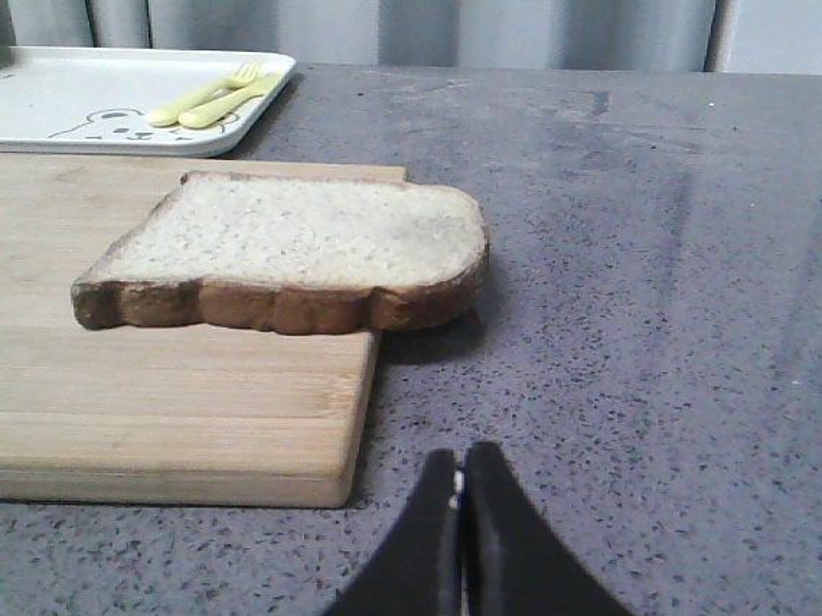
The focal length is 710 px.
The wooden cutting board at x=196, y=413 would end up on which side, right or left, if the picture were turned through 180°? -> right
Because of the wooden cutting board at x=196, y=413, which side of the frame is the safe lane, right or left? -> right
